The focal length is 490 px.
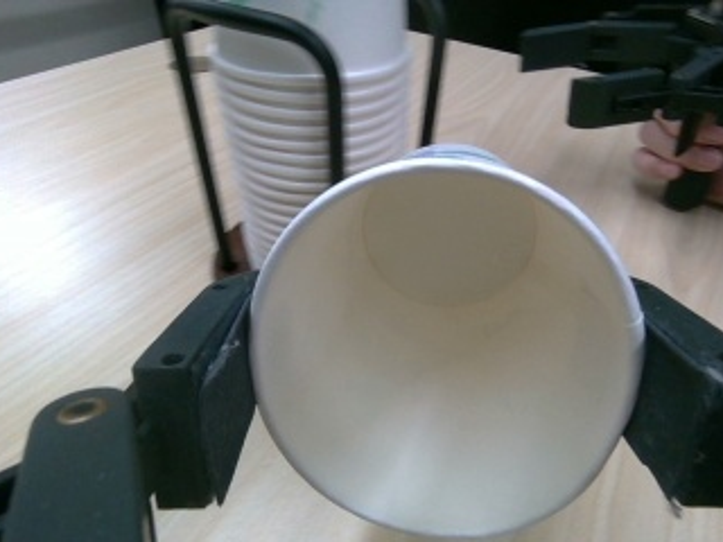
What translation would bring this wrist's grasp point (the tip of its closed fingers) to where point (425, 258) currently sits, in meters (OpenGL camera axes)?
(0.005, 0.011, -0.026)

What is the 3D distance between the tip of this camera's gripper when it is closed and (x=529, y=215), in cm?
3.7

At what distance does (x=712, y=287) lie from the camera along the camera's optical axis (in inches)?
10.21

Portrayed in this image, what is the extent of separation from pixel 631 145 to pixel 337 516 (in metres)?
0.369

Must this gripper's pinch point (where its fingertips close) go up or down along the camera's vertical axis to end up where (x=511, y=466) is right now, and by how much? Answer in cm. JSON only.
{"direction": "down", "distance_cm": 2.8}

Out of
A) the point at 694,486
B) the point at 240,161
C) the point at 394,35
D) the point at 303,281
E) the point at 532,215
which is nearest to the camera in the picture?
the point at 694,486

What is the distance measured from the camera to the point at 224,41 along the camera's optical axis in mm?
161

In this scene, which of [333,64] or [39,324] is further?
[39,324]

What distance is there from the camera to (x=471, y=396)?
10.4 cm

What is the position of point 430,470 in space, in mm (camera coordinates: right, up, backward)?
(13, -38, -92)

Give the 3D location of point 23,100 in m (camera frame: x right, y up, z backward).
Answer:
(-0.266, 0.135, -0.393)

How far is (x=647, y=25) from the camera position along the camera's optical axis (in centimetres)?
27.0

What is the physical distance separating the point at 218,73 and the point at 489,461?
14.9cm

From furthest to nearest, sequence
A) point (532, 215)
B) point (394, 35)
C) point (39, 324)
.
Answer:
1. point (39, 324)
2. point (394, 35)
3. point (532, 215)

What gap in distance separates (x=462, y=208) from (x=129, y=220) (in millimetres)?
217

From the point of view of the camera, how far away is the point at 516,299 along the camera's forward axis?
12.6 centimetres

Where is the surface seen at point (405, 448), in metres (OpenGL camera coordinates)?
(0.009, -0.034, -0.095)

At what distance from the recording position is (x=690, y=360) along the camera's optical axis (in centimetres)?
6.6

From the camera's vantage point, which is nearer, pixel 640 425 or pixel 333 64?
pixel 640 425

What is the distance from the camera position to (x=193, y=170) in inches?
12.70

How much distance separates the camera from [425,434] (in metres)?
0.097

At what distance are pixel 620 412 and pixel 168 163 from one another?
1.037 feet

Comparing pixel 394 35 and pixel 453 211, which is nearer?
pixel 453 211

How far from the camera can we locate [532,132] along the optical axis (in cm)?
39.8

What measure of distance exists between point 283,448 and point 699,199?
321mm

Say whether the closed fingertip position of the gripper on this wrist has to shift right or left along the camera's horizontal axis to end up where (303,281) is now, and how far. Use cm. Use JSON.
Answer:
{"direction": "left", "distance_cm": 2.4}

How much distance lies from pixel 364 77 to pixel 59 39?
5.467 ft
